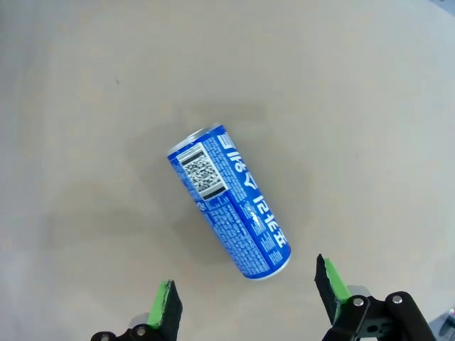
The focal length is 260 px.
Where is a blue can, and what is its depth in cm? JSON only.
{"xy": [231, 214], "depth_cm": 19.8}
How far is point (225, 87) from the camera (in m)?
0.23
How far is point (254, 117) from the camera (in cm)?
24.4
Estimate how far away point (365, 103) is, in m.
0.28
